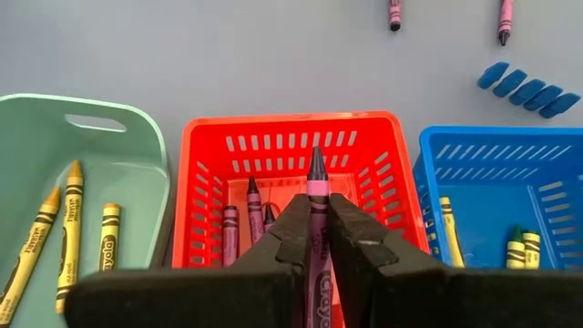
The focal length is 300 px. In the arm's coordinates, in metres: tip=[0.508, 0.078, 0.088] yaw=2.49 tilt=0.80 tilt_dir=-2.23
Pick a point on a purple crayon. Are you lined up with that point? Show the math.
Purple crayon: at (316, 195)
Where the gripper would land if lowered vertically: (307, 250)
Gap right in the picture ≈ -0.002 m
Gap up in the picture ≈ 0.002 m
Picture right, in the arm's axes = (cos(yaw), sin(yaw)) = (cos(2.49), sin(2.49)) = (-0.795, 0.606)
Picture up, in the arm's axes = (-sin(yaw), cos(yaw)) = (-0.606, -0.795)
Move = gap right * picture right + gap up * picture up = -0.002 * (-0.795, 0.606) + 0.002 * (-0.606, -0.795) = (0.000, -0.003) m
New position = tip + move = (0.508, 0.078) + (0.000, -0.003) = (0.508, 0.075) m
Distance to move = sqrt(0.000^2 + (-0.003)^2) = 0.003 m
Lined up (within 0.02 m)? 0.003 < 0.02, so yes
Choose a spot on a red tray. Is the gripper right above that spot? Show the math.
Red tray: at (205, 137)
Where the gripper would land if lowered vertically: (307, 250)
Gap right in the picture ≈ -0.055 m
Gap up in the picture ≈ 0.049 m
Picture right, in the arm's axes = (cos(yaw), sin(yaw)) = (cos(2.49), sin(2.49)) = (-0.795, 0.606)
Picture up, in the arm's axes = (-sin(yaw), cos(yaw)) = (-0.606, -0.795)
Move = gap right * picture right + gap up * picture up = -0.055 * (-0.795, 0.606) + 0.049 * (-0.606, -0.795) = (0.014, -0.072) m
New position = tip + move = (0.508, 0.078) + (0.014, -0.072) = (0.522, 0.006) m
Distance to move = sqrt(0.014^2 + (-0.072)^2) = 0.073 m
Lined up (within 0.02 m)? 0.073 >= 0.02, so no
